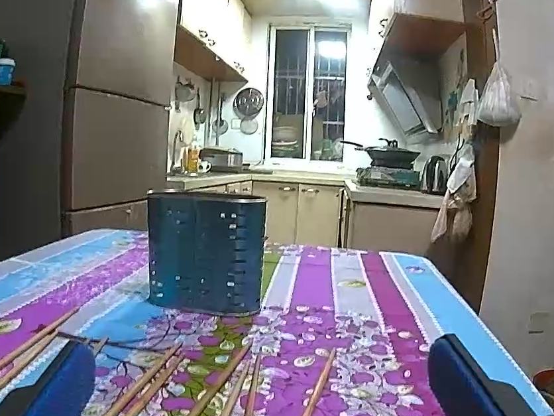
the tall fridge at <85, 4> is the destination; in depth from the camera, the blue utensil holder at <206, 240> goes farther
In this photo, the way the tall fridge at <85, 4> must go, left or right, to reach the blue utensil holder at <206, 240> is right.
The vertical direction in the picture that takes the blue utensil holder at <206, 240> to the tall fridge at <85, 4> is up.
